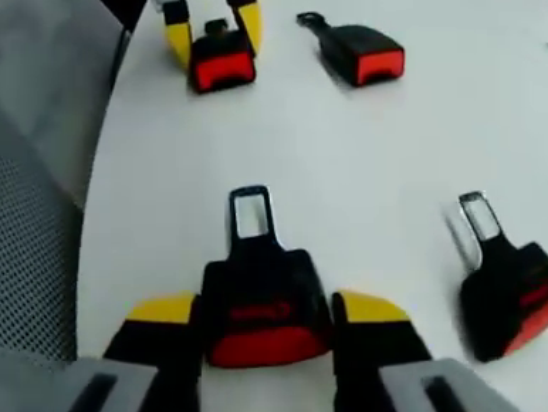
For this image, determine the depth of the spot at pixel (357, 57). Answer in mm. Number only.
190
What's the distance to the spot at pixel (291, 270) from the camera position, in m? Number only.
0.120
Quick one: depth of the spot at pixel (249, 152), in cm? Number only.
18.6
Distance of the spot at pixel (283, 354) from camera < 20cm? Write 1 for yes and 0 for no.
1
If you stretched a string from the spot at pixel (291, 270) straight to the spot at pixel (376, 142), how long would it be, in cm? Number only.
10.8
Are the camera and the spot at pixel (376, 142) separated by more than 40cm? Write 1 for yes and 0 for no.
0
